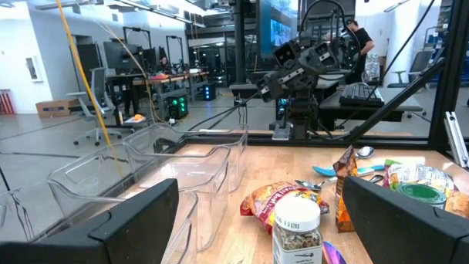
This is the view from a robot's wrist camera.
If the camera image were mistakenly flipped horizontally, would the white-lidded jar appear to the left or right of the gripper?
=> left
Using a depth slice that isolates whichever of the white-lidded jar and the packet located at (x=260, y=201) is nearer, would the slice contain the packet located at (x=260, y=201)?
=> no
